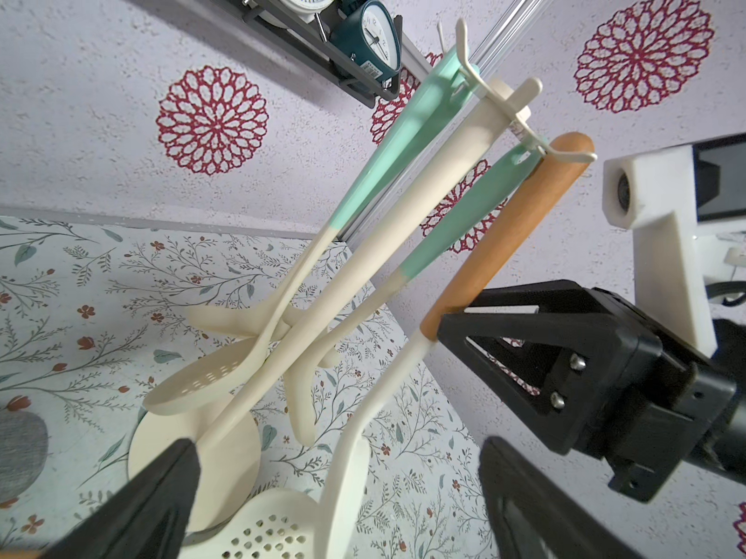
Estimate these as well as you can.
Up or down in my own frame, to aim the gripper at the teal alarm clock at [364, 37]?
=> up
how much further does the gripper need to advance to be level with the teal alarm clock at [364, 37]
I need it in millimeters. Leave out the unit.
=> 395
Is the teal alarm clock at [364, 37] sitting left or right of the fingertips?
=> right
